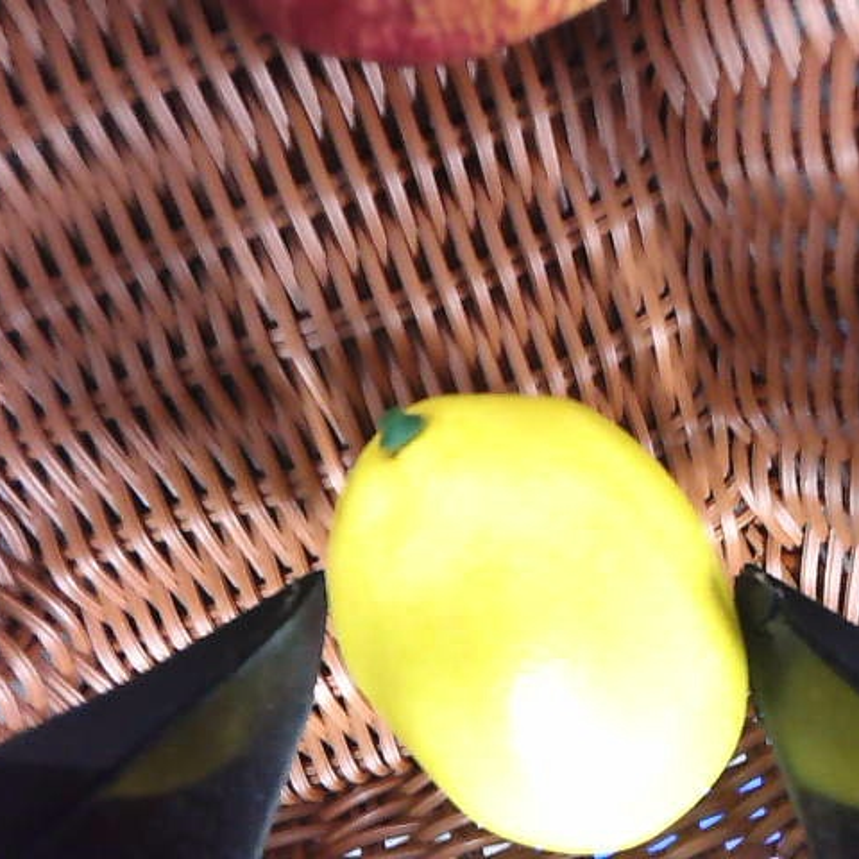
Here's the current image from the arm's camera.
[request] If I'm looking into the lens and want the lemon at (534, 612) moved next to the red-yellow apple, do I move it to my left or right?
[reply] Right.
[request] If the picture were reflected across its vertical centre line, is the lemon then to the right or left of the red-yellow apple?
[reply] Left.
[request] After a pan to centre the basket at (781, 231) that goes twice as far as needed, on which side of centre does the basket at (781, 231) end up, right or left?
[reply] Left.
